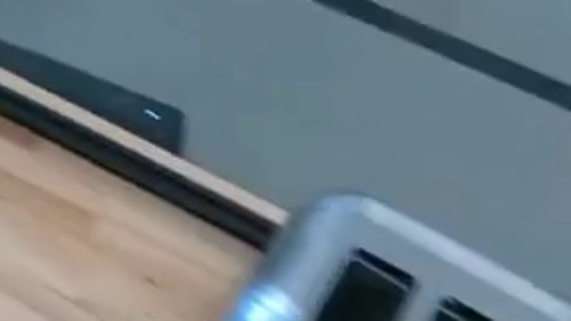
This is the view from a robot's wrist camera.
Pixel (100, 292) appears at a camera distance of 48.5 cm.
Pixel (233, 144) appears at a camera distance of 158.9 cm.
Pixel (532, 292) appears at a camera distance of 35.3 cm.
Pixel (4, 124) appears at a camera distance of 53.7 cm.
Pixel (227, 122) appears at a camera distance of 161.6 cm.
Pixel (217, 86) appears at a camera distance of 165.9 cm.
